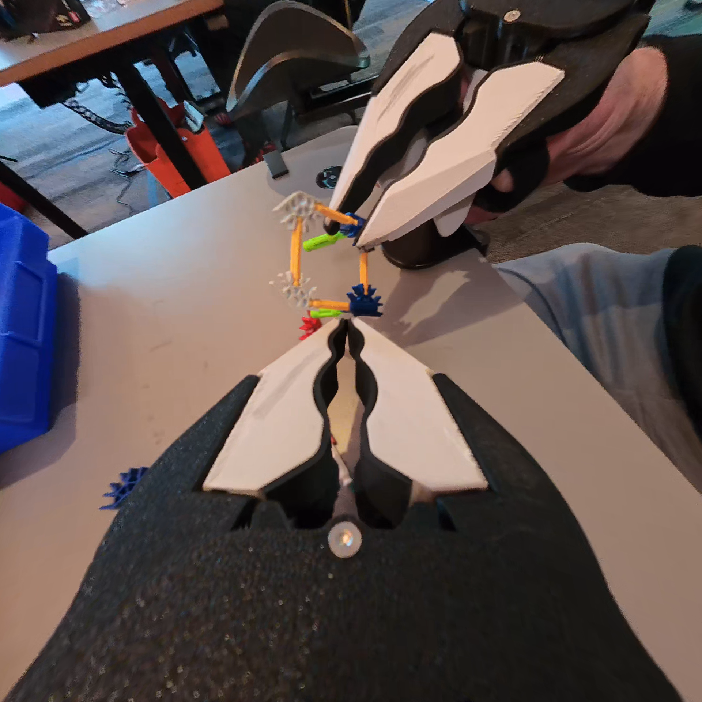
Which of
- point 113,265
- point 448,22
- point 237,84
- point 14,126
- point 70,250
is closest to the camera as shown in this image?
point 448,22

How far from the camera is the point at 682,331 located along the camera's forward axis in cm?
28.2

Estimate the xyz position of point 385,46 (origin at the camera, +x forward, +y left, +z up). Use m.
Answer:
(1.950, -0.231, 2.015)

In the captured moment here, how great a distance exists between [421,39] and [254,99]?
0.144 metres

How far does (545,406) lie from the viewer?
6.83 inches

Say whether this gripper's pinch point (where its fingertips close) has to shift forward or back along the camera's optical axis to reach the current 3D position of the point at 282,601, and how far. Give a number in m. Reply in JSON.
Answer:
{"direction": "back", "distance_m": 0.108}

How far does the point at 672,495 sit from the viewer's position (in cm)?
14.6

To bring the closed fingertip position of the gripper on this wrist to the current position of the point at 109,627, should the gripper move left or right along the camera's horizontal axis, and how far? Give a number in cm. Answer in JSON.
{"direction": "left", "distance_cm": 3.4}

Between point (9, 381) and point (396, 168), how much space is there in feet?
0.899

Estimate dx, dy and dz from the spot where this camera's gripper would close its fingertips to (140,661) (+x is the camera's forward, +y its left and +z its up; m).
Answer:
(-0.113, 0.028, -0.056)

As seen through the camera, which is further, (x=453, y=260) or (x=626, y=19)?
(x=453, y=260)

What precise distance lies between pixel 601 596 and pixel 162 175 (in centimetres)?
174.2

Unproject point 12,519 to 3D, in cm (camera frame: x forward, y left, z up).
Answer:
(19.6, 22.5, -11.2)

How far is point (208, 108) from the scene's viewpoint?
1.959 m

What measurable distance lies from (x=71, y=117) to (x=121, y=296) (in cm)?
325.7

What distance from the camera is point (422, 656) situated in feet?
0.129

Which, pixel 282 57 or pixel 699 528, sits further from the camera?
pixel 282 57

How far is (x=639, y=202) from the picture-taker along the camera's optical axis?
1.103 meters

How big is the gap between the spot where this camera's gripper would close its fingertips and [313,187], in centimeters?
21.2

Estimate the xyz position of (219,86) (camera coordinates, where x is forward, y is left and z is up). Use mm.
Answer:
(1219, 544, 1095)

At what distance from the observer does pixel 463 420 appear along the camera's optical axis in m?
0.079

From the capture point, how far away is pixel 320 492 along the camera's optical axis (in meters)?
0.075

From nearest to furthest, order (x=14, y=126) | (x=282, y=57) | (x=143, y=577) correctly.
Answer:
(x=143, y=577), (x=282, y=57), (x=14, y=126)

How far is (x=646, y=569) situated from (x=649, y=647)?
0.094 feet

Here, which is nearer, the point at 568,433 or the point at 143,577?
the point at 143,577

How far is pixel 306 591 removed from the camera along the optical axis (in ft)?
0.148

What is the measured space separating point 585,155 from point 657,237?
1.287 meters
